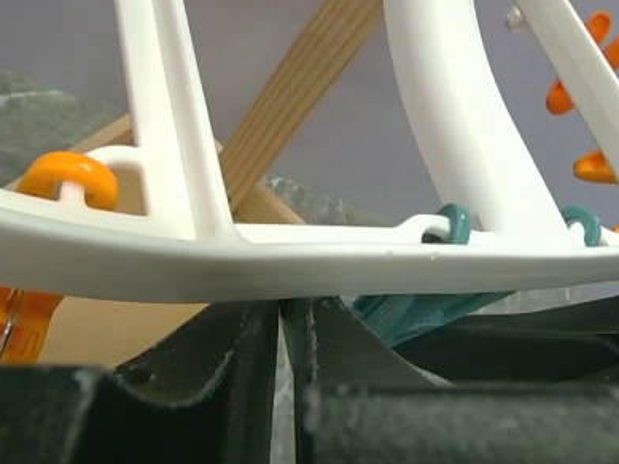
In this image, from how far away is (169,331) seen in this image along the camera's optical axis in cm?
57.0

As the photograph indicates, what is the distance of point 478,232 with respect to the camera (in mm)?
125

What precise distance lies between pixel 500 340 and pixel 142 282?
0.14 m

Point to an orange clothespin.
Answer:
[7,321]

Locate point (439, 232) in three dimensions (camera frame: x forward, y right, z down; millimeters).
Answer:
(117, 25, 0)

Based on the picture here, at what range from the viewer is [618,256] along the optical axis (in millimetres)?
145

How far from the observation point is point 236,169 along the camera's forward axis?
2.042ft

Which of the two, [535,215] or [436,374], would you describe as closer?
[535,215]

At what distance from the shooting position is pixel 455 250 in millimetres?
114

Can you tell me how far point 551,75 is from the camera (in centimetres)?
63.3

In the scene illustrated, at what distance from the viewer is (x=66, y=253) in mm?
80

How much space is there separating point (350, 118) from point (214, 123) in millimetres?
152

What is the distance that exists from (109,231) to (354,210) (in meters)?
0.72

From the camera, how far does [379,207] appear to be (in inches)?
31.94

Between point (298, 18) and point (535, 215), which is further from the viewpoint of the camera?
point (298, 18)

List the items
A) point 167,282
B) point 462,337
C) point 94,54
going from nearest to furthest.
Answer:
point 167,282
point 462,337
point 94,54

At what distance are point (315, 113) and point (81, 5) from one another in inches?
10.30

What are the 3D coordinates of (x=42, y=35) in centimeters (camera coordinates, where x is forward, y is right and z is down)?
(60.7, -26.6, -19.6)
